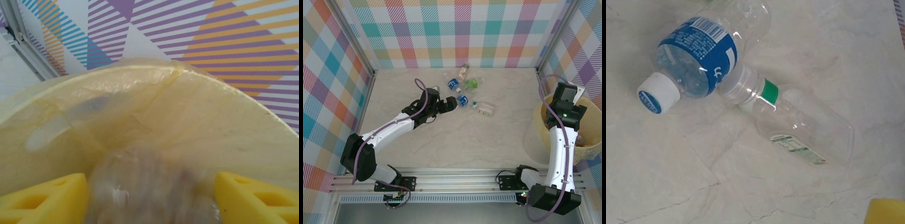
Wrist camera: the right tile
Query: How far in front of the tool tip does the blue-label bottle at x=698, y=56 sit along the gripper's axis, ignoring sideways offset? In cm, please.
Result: 16.7 centimeters
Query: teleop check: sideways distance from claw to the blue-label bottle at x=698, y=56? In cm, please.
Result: left: 1.2 centimeters
